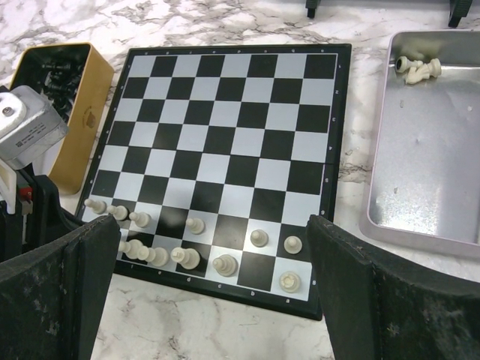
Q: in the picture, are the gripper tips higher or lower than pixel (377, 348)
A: Higher.
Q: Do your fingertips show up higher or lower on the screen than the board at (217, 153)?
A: Lower.
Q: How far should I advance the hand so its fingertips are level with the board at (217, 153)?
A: About 166 mm.
